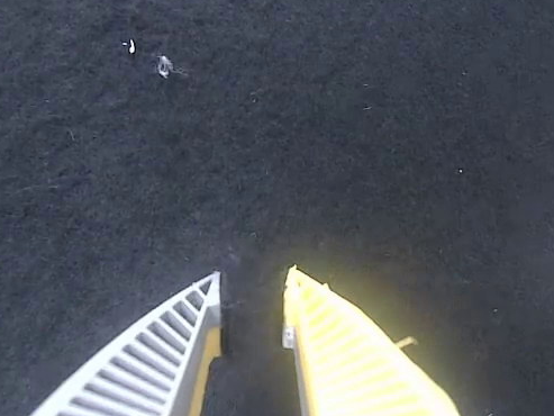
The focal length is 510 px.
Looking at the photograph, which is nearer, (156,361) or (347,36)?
(156,361)

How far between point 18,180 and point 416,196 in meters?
0.153

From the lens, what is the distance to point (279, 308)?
0.591 feet

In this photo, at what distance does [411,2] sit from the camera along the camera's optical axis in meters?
0.261

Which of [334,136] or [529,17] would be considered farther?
[529,17]

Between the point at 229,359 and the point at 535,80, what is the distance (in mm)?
198

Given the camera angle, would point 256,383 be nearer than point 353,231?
Yes

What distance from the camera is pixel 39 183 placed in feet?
0.611

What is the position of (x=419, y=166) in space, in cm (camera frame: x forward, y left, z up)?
(21.7, -6.0, 1.7)

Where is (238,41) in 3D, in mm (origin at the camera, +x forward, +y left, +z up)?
(231, 17, 75)

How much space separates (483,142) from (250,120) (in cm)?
10.5

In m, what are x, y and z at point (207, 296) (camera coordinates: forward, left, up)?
(0.123, 0.017, -0.021)

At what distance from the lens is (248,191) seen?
0.199 meters

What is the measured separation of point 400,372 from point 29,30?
20.3cm

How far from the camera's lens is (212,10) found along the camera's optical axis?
9.32 inches

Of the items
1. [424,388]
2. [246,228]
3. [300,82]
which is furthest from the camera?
[300,82]

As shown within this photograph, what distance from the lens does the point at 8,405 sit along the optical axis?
0.154 m

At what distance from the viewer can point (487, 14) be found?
267 mm

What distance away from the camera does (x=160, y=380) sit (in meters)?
0.092

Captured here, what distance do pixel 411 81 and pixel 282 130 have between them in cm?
7.0

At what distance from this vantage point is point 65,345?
164mm

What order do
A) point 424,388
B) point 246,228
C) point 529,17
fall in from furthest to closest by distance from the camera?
point 529,17 → point 246,228 → point 424,388

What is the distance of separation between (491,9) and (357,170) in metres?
0.132
